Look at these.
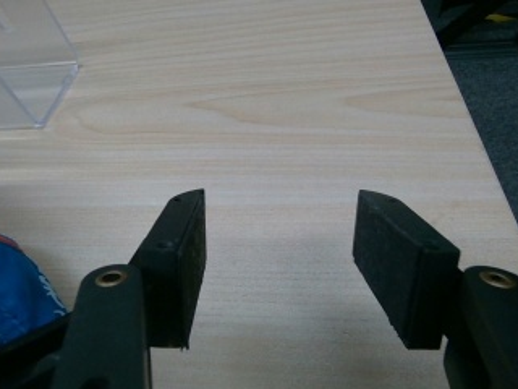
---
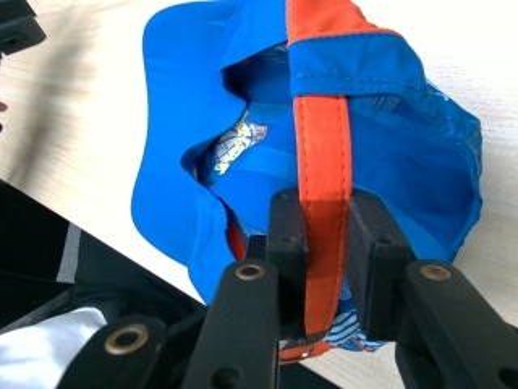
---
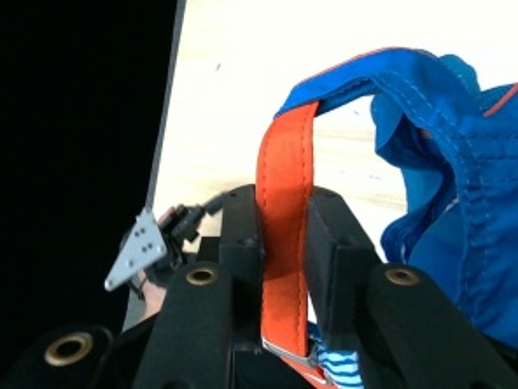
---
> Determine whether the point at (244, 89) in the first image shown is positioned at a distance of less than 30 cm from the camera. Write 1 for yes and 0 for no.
1
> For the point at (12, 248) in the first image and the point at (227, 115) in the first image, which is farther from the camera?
Looks like the point at (227, 115) in the first image.
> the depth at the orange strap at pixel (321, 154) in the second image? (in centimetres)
10.1 cm.
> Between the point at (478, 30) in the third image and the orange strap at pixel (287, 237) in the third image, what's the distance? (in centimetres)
~36.7 cm
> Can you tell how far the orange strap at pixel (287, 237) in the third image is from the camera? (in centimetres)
Looks like 11.1 cm.
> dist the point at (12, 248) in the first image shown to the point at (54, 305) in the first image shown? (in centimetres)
Just about 2.1 cm.
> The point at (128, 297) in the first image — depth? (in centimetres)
Roughly 6.0 cm from the viewpoint.
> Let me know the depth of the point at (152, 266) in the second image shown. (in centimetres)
Estimated at 28.8 cm.
